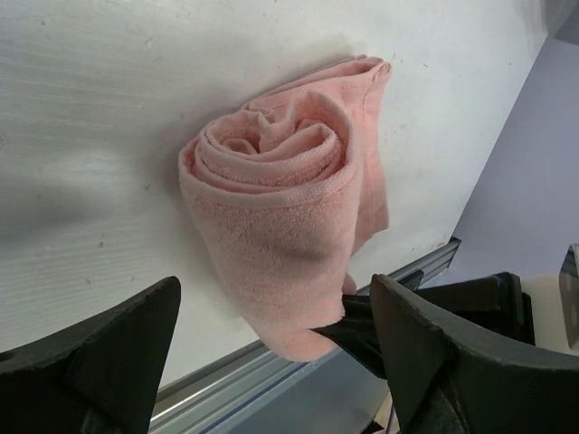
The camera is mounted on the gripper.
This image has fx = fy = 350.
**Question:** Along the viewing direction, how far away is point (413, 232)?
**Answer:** I'd say 0.524 m.

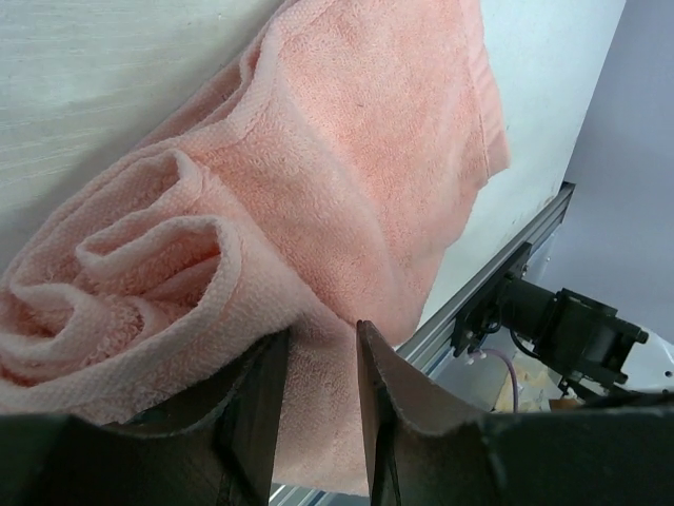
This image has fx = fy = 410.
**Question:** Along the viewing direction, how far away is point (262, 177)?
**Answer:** I'd say 0.122 m.

